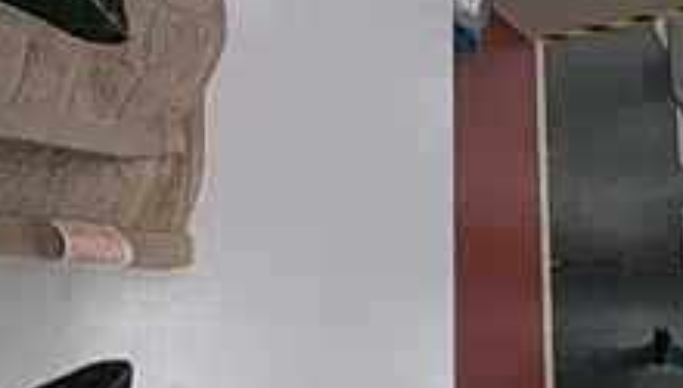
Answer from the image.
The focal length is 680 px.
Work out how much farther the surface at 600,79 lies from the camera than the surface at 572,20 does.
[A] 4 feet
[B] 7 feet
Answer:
[A]
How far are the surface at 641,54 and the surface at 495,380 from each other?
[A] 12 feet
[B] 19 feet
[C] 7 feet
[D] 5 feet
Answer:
[A]
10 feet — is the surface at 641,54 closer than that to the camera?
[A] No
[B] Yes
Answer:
[A]
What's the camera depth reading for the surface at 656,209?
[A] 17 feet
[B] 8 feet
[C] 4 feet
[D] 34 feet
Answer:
[A]
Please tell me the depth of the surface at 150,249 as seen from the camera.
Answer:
1 foot
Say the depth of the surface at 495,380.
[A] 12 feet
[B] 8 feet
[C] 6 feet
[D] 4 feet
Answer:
[B]
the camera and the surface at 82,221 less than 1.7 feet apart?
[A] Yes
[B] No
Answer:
[A]
